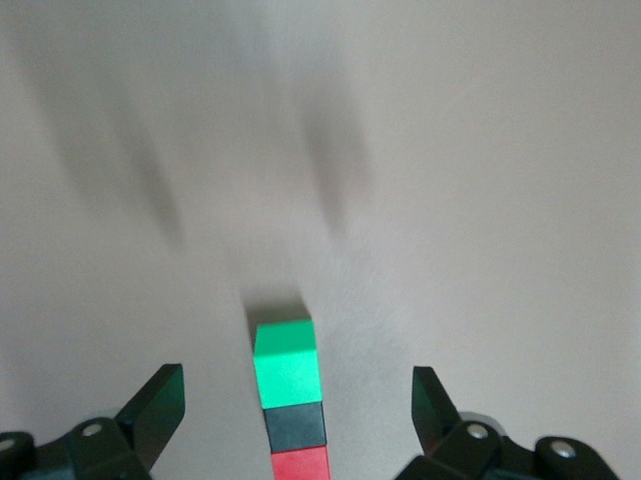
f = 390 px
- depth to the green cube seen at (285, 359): 0.194 m
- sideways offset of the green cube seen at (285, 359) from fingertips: 0.009 m to the left
